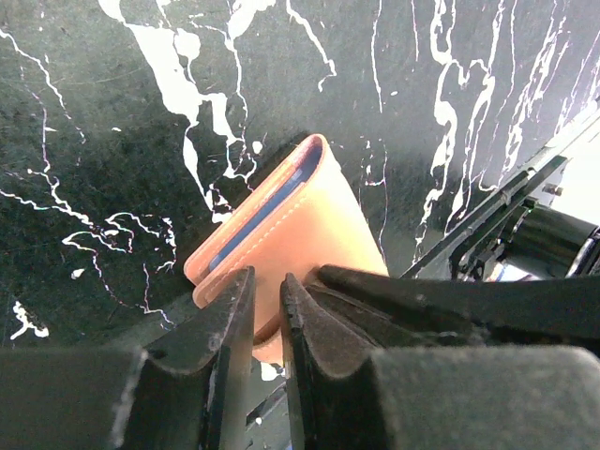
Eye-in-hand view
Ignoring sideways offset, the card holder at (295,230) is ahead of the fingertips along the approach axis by 0.6 inches.
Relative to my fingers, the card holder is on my right.
